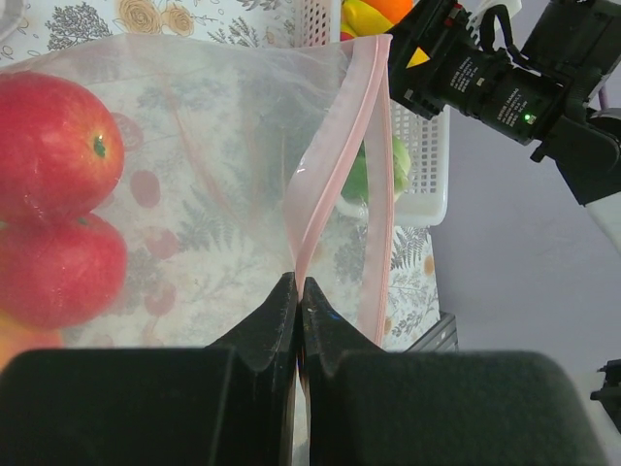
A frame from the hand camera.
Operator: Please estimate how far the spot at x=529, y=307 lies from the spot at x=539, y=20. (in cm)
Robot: The distance is about 55.4 cm.
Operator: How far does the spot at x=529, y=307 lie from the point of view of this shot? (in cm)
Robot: Approximately 71.2 cm.
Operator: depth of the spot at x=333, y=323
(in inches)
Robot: Maybe 3.7 in.
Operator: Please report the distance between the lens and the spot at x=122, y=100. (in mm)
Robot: Estimated at 340 mm.
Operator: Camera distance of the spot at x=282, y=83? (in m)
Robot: The depth is 0.447 m.
